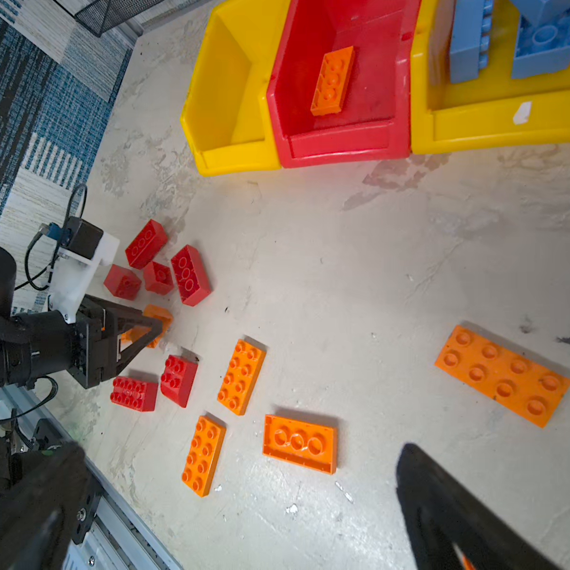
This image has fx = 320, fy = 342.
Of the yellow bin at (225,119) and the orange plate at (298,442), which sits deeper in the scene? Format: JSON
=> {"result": "yellow bin"}
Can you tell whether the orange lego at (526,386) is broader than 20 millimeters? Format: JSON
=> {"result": true}
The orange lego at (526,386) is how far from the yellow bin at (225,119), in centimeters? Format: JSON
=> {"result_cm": 38.7}
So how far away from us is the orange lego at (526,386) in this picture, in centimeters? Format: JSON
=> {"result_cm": 19.9}
